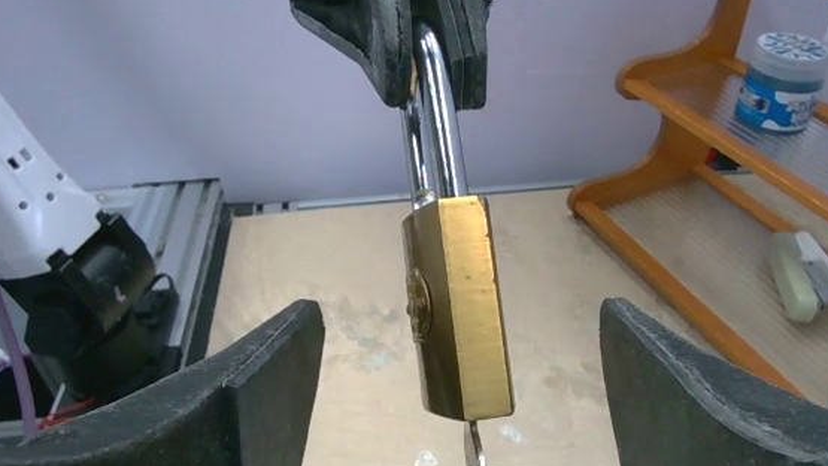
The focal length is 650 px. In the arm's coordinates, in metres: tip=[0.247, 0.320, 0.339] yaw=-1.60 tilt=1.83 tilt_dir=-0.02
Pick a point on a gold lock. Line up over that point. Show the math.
Gold lock: pixel (448, 241)
Where the gripper would land: (460, 309)
Offset right in the image: about -0.001 m
Offset up in the image: about -0.022 m, ignoring height (the point only appears above the landing spot because of the viewpoint)
Image right, in the arm's axes = (cos(yaw), sin(yaw)) = (cos(-1.60), sin(-1.60)) = (-0.029, -1.000)
Image up, in the arm's axes = (-sin(yaw), cos(yaw)) = (1.000, -0.029)
Move = offset right * image right + offset up * image up = -0.001 * (-0.029, -1.000) + (-0.022) * (1.000, -0.029) = (-0.022, 0.002) m
Goal = tip + move = (0.247, 0.320) + (-0.022, 0.002) = (0.225, 0.322) m
Length of the move = sqrt((-0.022)^2 + 0.002^2) = 0.022 m
Lined up to begin with (within 0.02 m)? 0.022 >= 0.02, so no
